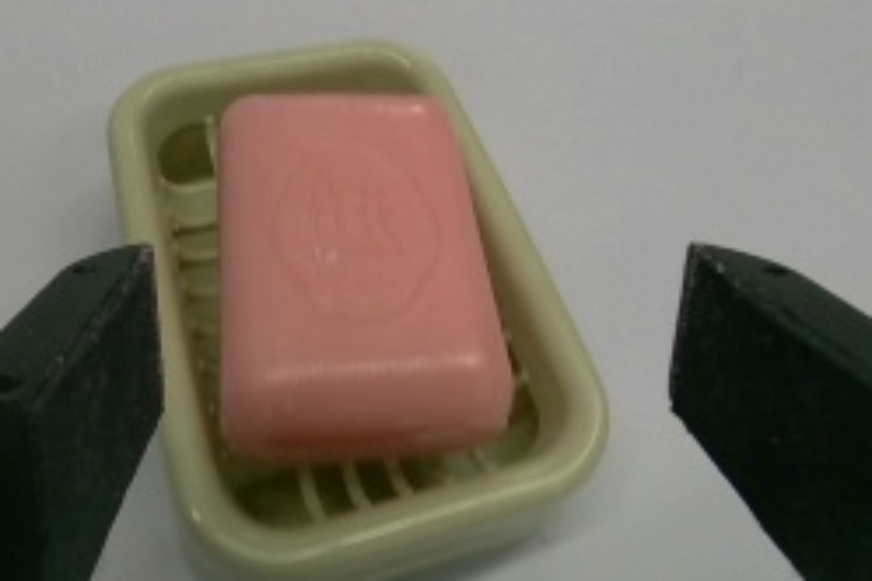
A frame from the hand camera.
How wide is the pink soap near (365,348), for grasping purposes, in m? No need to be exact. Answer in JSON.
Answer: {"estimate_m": 0.05}
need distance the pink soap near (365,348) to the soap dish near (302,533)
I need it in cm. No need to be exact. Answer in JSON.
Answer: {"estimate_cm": 3}
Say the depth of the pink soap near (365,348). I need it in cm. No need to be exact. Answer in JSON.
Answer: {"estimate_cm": 13}
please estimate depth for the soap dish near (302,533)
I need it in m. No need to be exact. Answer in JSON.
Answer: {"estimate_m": 0.13}
